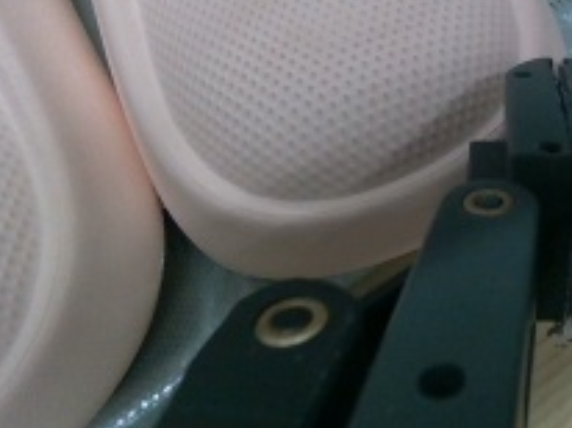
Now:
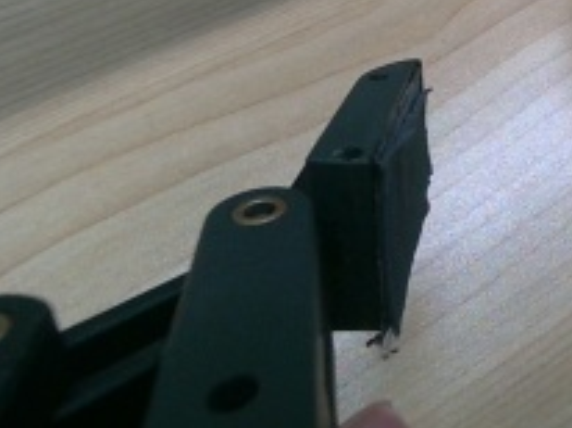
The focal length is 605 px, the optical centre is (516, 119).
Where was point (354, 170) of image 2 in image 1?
on the gripper
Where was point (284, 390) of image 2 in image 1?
on the gripper
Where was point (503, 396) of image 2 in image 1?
out of view
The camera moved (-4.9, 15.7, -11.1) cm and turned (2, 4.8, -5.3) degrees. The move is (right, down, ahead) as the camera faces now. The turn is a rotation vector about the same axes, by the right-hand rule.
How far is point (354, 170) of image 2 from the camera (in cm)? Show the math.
Same point in image 1: it moves with the camera, so can't triangulate
Depth by eye: about 7.8 cm
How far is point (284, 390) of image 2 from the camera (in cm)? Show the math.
Same point in image 1: it moves with the camera, so can't triangulate
Depth by eye: about 5.1 cm
